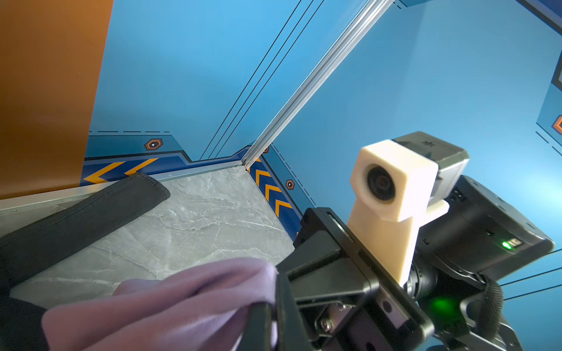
### distance pixel (111, 135) and pixel (499, 199)
Report lengths in metres. Reply in plain English.
Close to 0.595 m.

### distance pixel (460, 31) and pixel (488, 211)
Report lengths in metres. Reply in plain English.
Close to 0.627 m.

### distance pixel (297, 194) and pixel (488, 157)
Report lengths in metres. Reply in plain English.
Close to 0.585 m.

### Quick one: depth of pixel (460, 31)? Report lengths in metres. Reply in plain English.
Around 0.512 m.

### closer to camera: pixel (290, 180) or pixel (111, 135)? Reply in plain English.
Closer: pixel (111, 135)

### For this image, is the camera closer to pixel (488, 157) or not, when compared with pixel (488, 211)? Yes or no?
no

### which is nearer, pixel (499, 199) or pixel (297, 194)
Reply in plain English.
That's pixel (499, 199).

